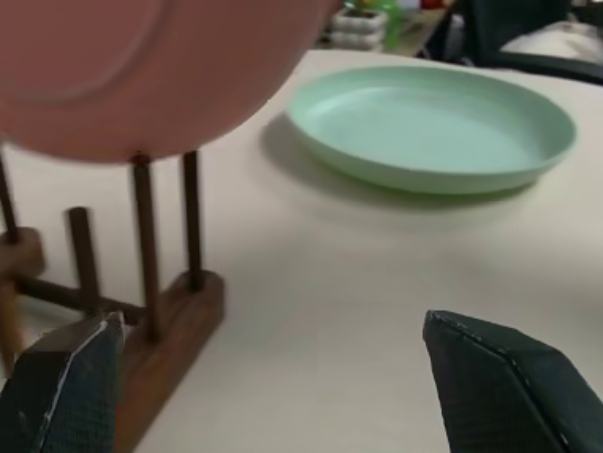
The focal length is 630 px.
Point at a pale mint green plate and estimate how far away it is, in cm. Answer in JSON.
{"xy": [404, 127], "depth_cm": 46.1}
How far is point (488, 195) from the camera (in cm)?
38.2
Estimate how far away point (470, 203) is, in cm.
37.6
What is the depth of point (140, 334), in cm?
25.5
